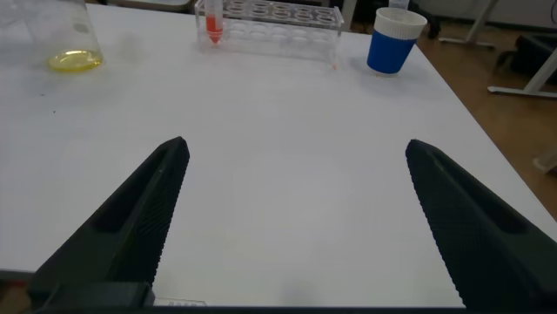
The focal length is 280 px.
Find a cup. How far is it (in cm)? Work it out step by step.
Position in the image: (399, 25)
Edges: (372, 37), (412, 45)
Size in the image = sqrt((412 - 372)^2 + (45 - 37)^2) = 41 px
True size: about 6.3 cm
Depth = focal length * true size / size in the image = 280 * 6.3 / 41 = 43.0 cm
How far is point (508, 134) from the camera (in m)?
1.683
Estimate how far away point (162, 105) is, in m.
0.371
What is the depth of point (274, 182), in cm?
29.4
